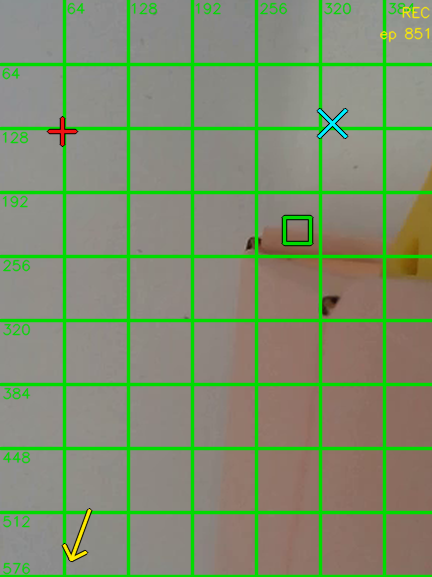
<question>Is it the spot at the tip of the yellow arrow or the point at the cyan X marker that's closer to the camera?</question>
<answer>The point at the cyan X marker.</answer>
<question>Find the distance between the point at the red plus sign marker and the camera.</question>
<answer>7.8 inches.</answer>
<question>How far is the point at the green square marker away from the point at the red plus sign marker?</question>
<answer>3.3 inches.</answer>
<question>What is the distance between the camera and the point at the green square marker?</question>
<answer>7.3 inches.</answer>
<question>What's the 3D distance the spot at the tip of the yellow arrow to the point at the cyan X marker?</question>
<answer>7.1 inches.</answer>
